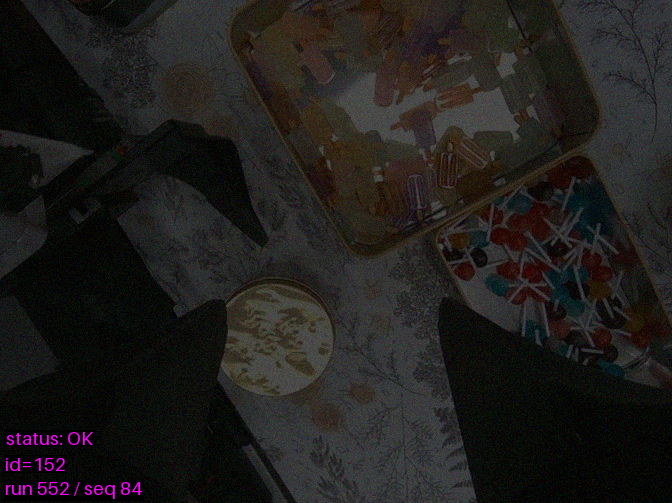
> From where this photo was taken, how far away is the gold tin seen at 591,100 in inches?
That's 10.2 inches.
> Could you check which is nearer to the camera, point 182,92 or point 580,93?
The closer one is point 580,93.
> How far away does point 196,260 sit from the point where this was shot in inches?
Estimated at 13.7 inches.
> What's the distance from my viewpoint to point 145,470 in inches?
Point 145,470 sits about 3.4 inches away.
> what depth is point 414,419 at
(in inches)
The camera is 14.3 inches from point 414,419.
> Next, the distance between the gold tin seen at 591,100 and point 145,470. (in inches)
It comes to 11.9 inches.
